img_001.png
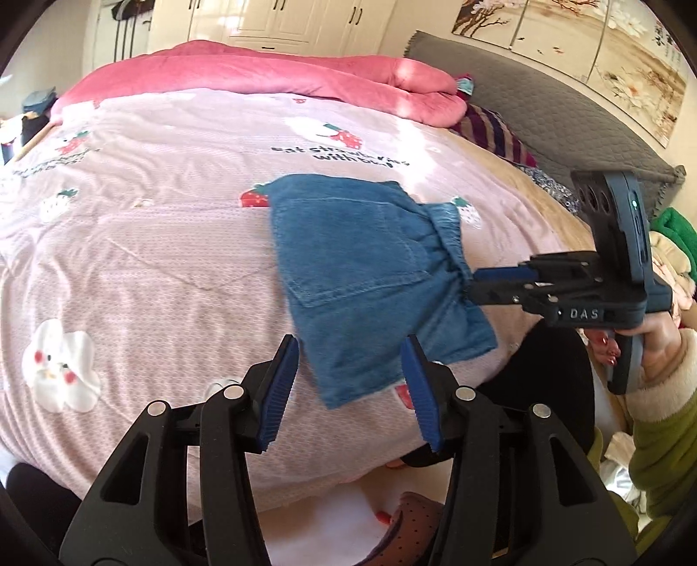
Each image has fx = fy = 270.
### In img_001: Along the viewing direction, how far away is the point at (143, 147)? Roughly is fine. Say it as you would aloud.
twenty-nine centimetres

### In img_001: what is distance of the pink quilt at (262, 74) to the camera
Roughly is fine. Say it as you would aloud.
fifty-five centimetres

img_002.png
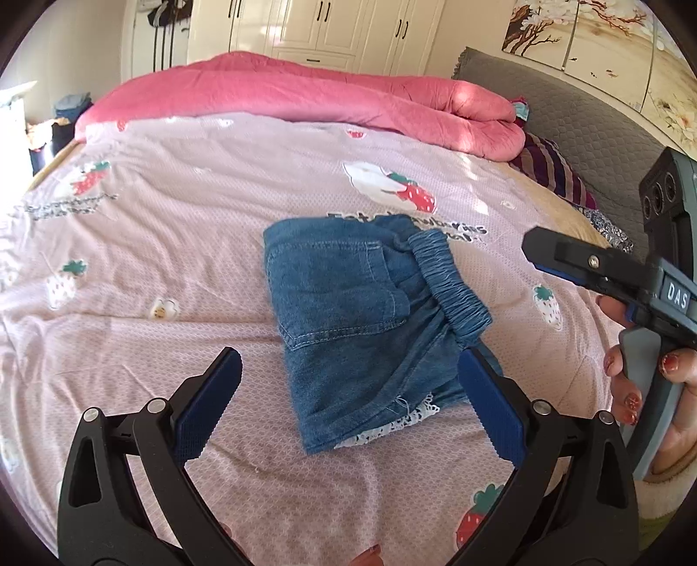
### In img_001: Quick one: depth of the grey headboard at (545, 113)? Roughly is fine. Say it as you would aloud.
ninety-one centimetres

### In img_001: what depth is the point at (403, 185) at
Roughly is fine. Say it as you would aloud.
thirty-nine centimetres

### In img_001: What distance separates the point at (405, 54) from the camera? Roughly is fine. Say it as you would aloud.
one hundred sixty-one centimetres

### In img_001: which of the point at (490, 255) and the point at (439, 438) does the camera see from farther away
the point at (490, 255)

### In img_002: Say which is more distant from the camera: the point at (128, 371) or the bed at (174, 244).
the bed at (174, 244)

